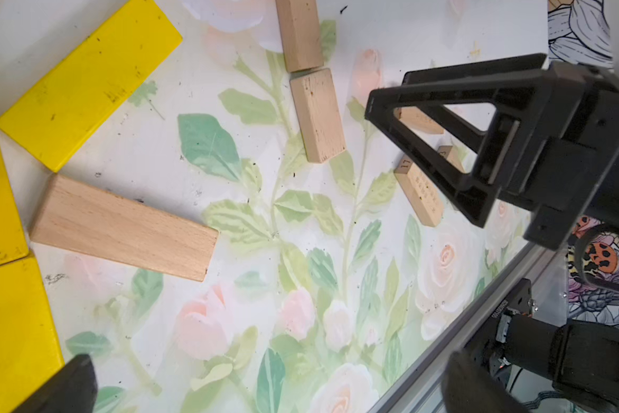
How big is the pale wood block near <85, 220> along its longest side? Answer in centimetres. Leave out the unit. 8.8
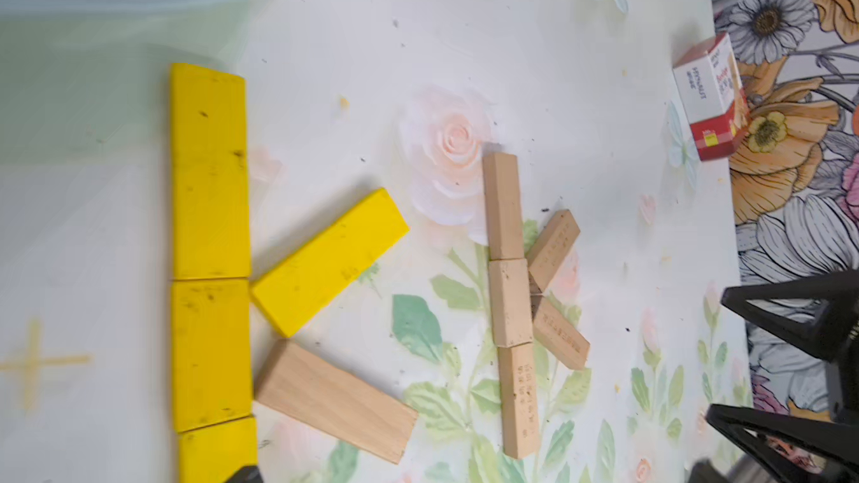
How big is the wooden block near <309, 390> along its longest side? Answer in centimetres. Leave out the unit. 9.0
